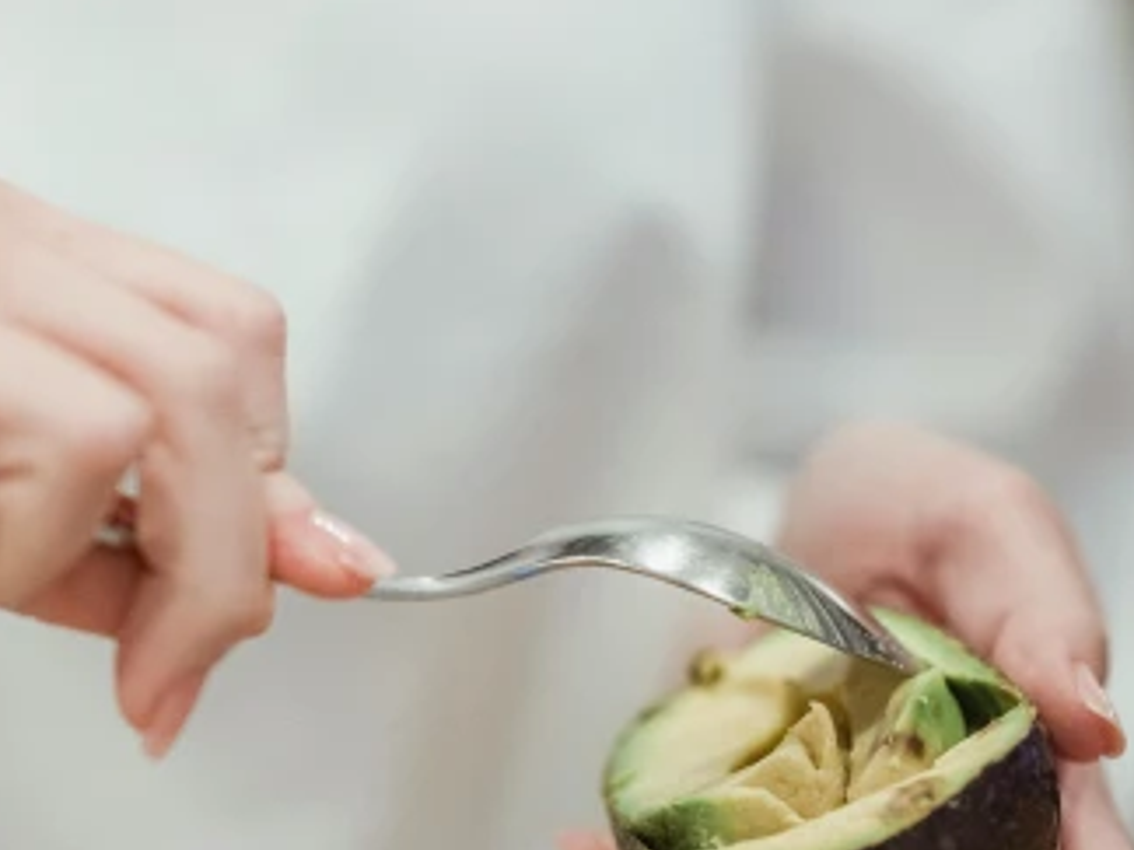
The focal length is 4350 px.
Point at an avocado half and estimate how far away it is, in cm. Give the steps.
Location: (834, 816)
Edges: (617, 837), (1055, 799)
Apparent size = √((1055 − 617)² + (837 − 799)²) = 440 px
Real size ≈ 6.7 cm
Distance from the camera = focal length × real size / apparent size = 4350 × 6.7 / 440 = 66.2 cm
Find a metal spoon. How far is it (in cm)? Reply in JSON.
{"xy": [649, 557], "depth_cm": 66.4}
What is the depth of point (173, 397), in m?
0.629
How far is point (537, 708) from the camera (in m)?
0.866
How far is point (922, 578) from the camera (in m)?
0.736
